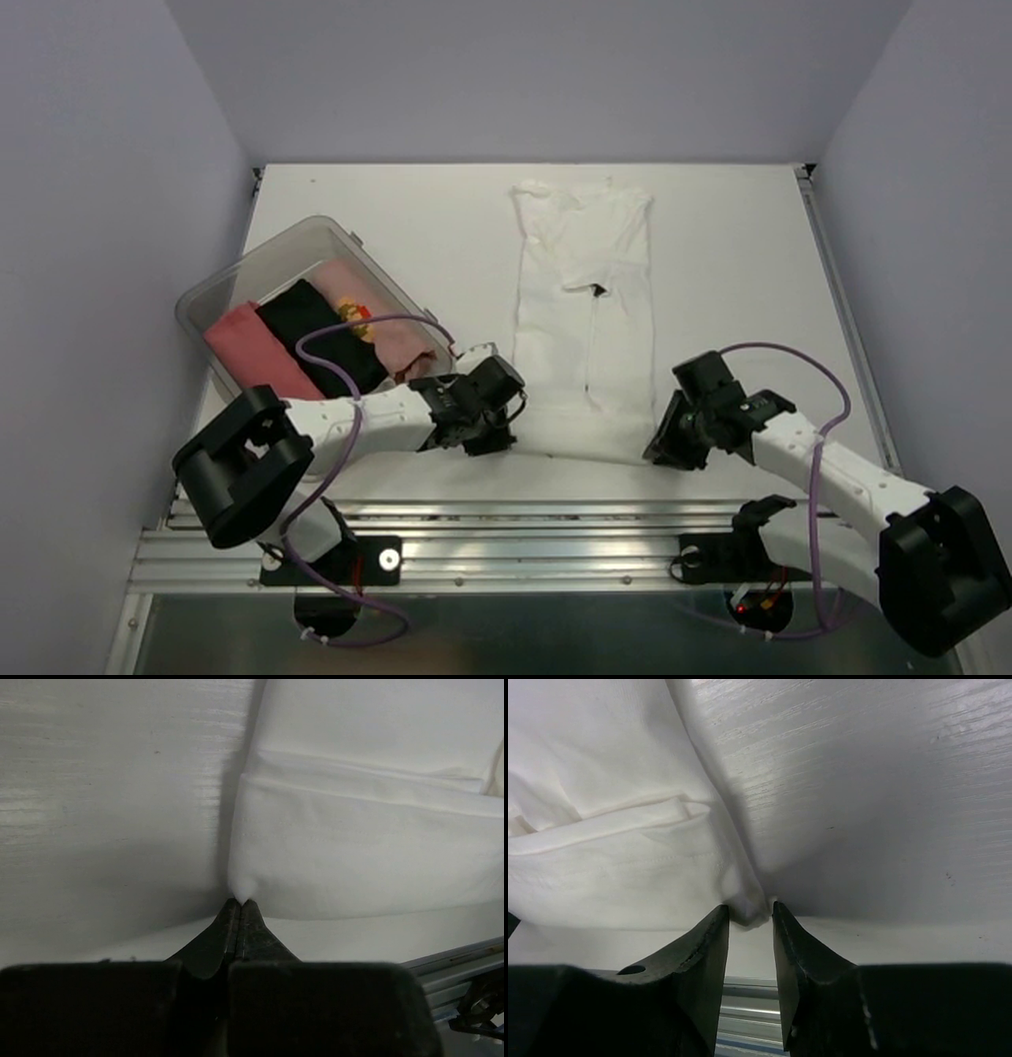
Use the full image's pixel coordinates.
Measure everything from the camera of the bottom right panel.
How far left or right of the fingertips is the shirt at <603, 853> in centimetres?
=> About 7 cm to the left, I think.
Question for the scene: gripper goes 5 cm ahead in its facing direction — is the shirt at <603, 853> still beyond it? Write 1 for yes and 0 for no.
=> 0
